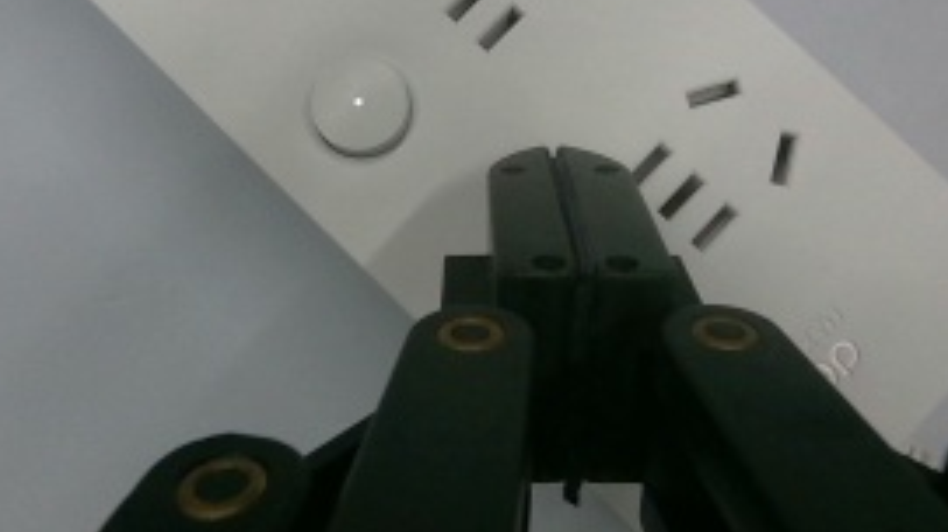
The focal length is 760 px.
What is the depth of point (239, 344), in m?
0.138
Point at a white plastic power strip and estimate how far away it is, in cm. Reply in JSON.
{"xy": [533, 43], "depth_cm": 11.0}
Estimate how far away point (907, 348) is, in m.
0.105
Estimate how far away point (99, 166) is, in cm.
14.1
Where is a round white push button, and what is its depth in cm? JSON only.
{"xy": [358, 106], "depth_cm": 10.8}
